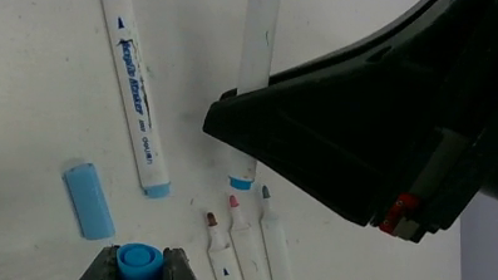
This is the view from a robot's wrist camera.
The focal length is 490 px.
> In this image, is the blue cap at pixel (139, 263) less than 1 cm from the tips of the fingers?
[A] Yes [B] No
[B]
